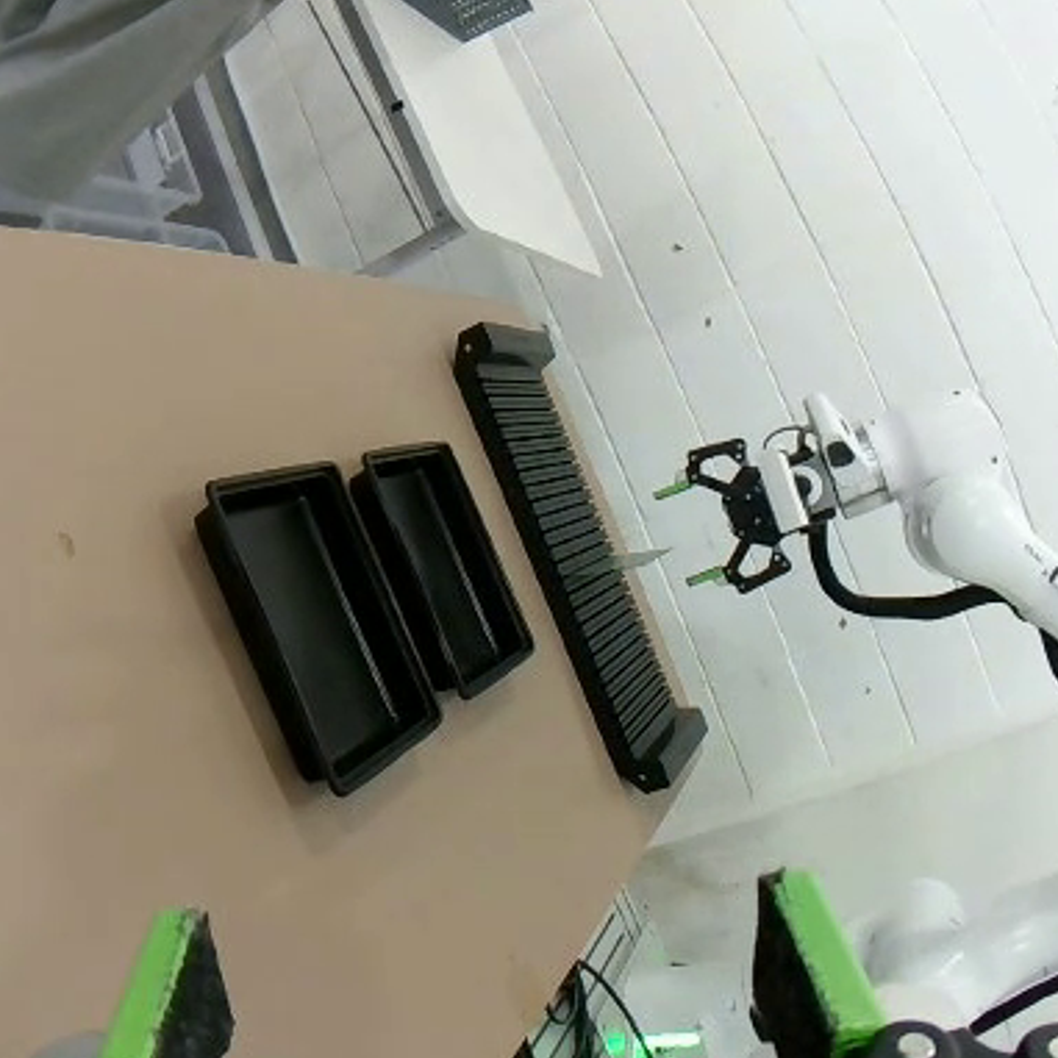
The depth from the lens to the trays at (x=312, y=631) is 61.8 centimetres.
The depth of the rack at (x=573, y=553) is 99.1 centimetres.
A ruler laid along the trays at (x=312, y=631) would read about 19.2 centimetres.
